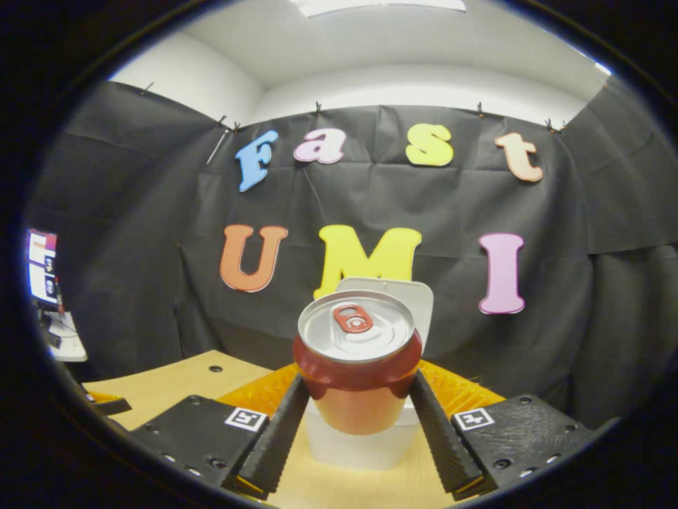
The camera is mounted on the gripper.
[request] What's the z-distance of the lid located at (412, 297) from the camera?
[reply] Approximately 39.3 cm.
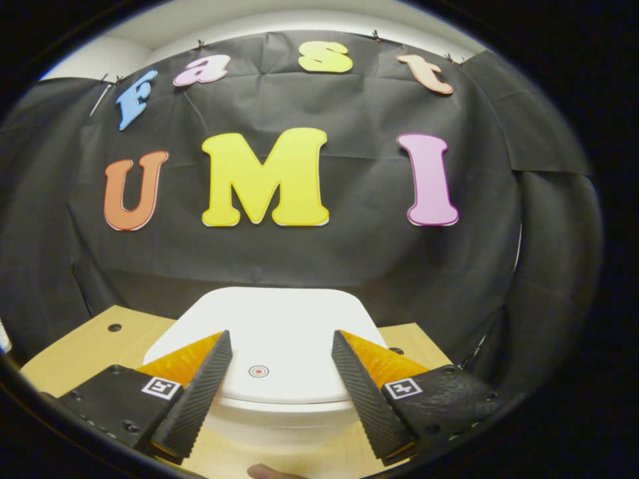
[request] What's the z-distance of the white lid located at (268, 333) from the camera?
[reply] Approximately 17.8 cm.
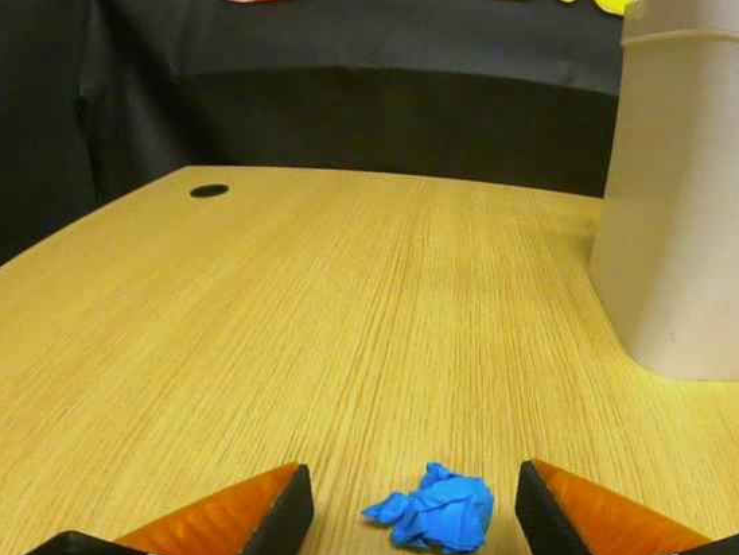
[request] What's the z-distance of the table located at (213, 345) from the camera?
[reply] Approximately 23.8 cm.
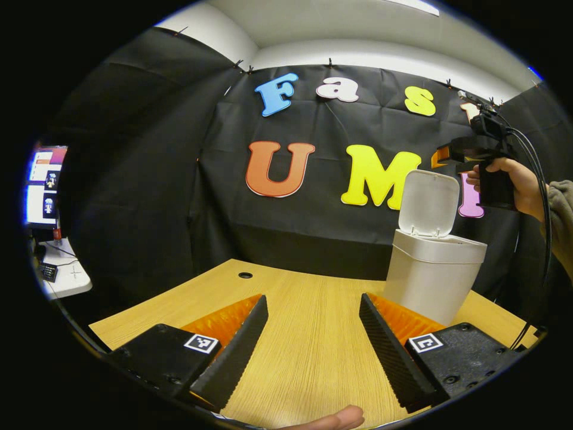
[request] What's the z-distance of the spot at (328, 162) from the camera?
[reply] Approximately 73.0 cm.
